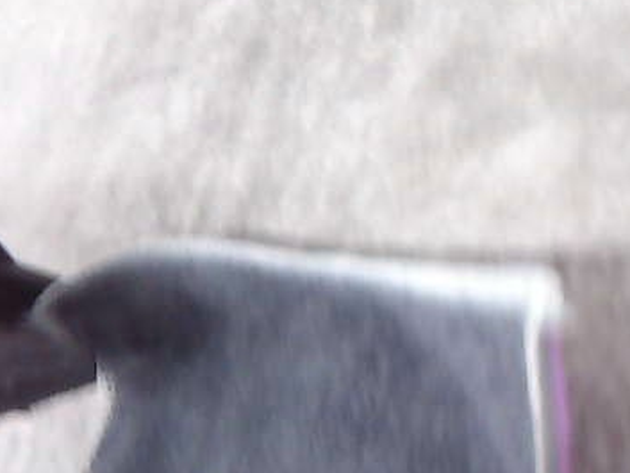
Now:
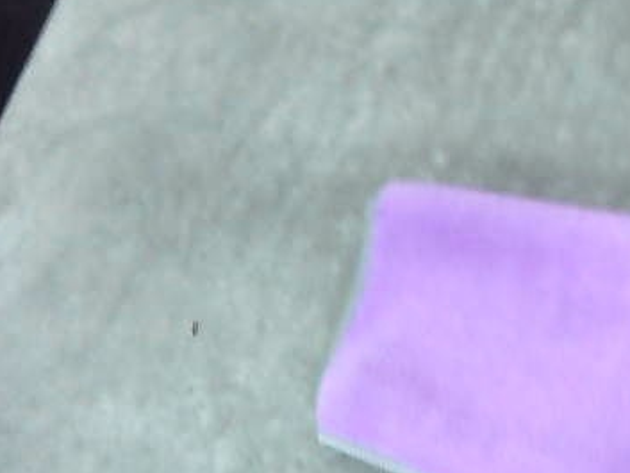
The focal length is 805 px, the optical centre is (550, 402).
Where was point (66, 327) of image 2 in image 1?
out of view
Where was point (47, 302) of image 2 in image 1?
out of view
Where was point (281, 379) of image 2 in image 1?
out of view
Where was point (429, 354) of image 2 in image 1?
out of view
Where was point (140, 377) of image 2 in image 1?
out of view
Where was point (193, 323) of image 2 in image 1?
out of view
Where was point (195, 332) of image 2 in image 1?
out of view
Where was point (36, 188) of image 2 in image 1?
out of view
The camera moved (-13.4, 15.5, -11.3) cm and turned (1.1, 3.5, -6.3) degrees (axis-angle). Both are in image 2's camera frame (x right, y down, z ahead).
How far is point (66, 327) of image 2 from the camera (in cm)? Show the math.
In image 1: out of view, so can't triangulate
Estimated depth ≈ 54.3 cm
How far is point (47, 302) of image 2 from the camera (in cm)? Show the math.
In image 1: out of view, so can't triangulate
Estimated depth ≈ 57.2 cm
